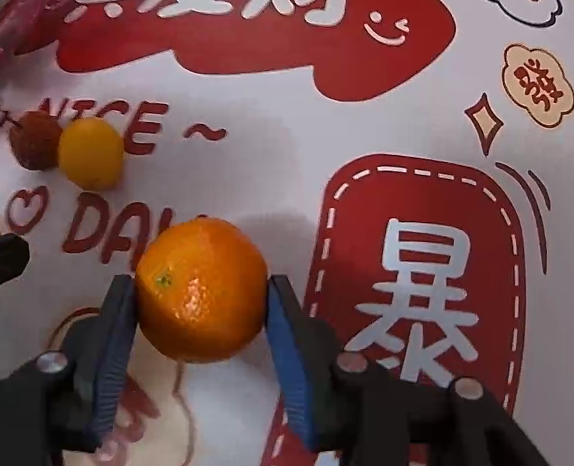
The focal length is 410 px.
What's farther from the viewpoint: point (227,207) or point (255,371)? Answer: Point (227,207) is more distant.
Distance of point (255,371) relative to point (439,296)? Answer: Roughly 3.0 inches.
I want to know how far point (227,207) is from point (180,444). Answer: Roughly 4.0 inches.
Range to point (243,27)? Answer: Roughly 8.2 inches from the viewpoint.
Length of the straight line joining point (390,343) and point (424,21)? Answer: approx 6.8 inches
